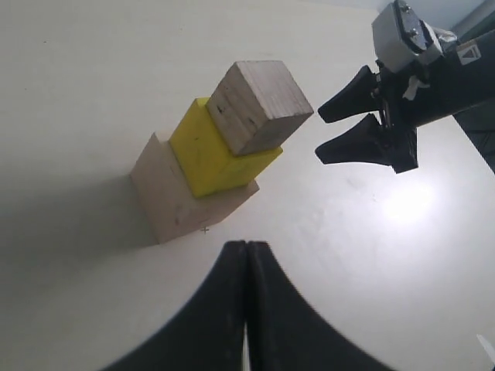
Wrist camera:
Operator: which direction does the small wooden cube at pixel x=258, y=106 need to be dragged to reach the pale wooden cube at pixel x=175, y=214, right or left?
Robot: left
Operator: To drag the yellow cube at pixel x=212, y=170 across to the small wooden cube at pixel x=258, y=106, does it go up or down in the image?
Robot: up
Operator: if the fingers only open to 20 centimetres, is the small wooden cube at pixel x=258, y=106 narrow enough for them? Write 1 for yes and 0 for no.
Robot: 1
Operator: Measured from the camera's view, what's the offset of the yellow cube at pixel x=212, y=170 from the pale wooden cube at pixel x=175, y=214 in left/right, up/down and forward/back? Answer in cm. Count right and down and forward as positive.
Robot: (3, -4, -4)
